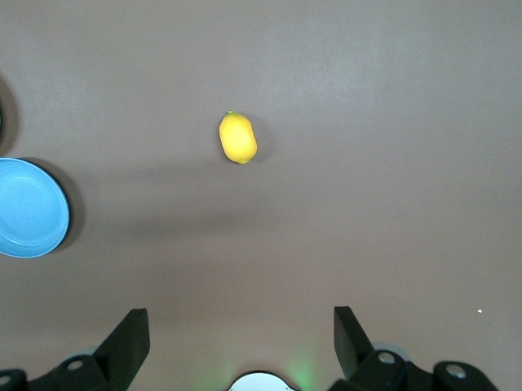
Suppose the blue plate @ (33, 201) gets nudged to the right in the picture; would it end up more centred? yes
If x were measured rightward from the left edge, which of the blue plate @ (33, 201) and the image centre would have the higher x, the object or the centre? the centre
